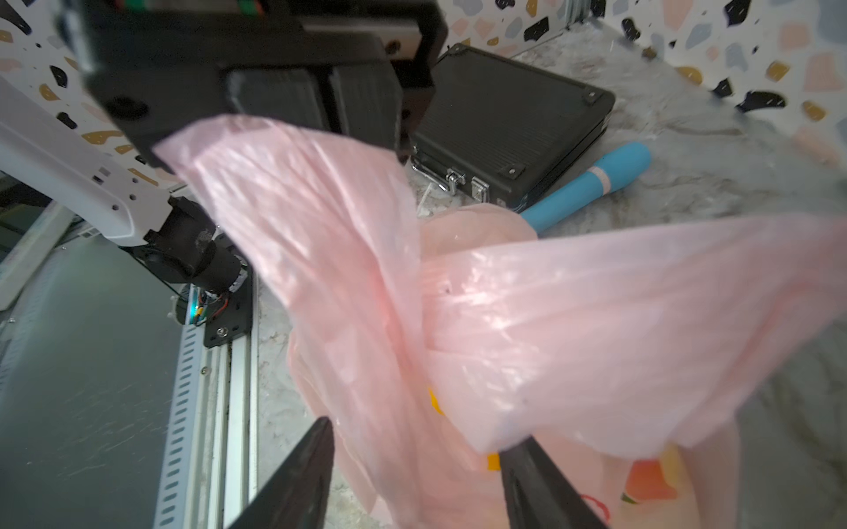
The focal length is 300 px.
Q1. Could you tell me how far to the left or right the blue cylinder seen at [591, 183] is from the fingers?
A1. Around 21 centimeters to the right.

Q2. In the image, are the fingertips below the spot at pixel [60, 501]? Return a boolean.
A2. False.

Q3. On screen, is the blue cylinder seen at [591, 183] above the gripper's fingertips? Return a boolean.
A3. True.

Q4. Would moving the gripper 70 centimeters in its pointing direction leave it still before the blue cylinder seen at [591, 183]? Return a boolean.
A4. false

